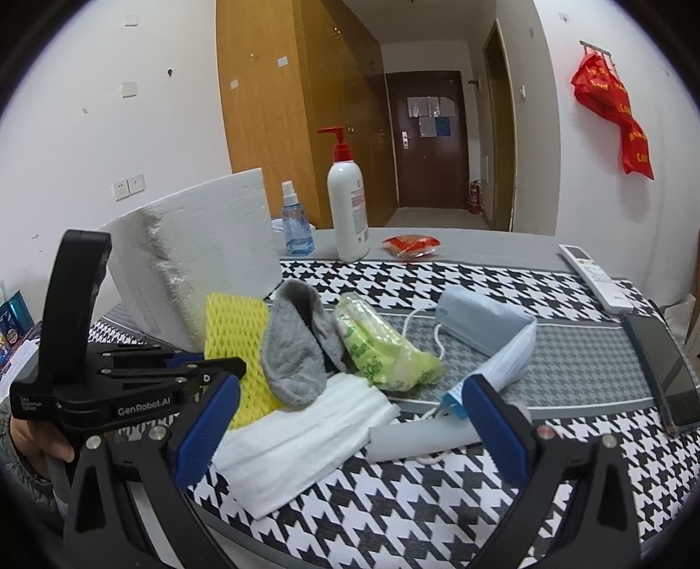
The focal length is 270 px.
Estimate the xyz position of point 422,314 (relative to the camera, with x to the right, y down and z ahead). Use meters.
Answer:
(0.073, 0.017, 0.267)

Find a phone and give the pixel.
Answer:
(665,372)

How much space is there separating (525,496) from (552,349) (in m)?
0.207

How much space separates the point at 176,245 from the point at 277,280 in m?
0.168

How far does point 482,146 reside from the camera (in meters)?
2.654

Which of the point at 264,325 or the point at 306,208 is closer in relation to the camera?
the point at 264,325

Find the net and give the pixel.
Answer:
(236, 346)

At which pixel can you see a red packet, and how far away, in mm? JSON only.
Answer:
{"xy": [409, 245], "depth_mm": 369}

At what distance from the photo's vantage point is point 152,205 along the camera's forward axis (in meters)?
0.167

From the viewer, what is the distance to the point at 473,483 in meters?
0.116

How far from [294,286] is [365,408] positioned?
0.101m

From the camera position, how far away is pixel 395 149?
331.6 cm

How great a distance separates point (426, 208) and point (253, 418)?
388.6cm

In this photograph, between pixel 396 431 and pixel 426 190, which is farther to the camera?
pixel 426 190

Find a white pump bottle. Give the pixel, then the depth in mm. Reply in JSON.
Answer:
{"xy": [348, 201], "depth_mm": 350}

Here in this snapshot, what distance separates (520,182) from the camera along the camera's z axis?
145.9cm

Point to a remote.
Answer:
[595, 276]

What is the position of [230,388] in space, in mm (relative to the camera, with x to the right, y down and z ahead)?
(-48, 36, 95)

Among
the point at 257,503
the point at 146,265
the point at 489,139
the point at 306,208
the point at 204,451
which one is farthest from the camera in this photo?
the point at 489,139

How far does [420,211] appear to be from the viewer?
3.466m

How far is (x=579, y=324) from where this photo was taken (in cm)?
20.6

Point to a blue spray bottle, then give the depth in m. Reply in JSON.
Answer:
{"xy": [296, 228], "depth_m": 0.430}

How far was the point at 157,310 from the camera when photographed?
0.230 m
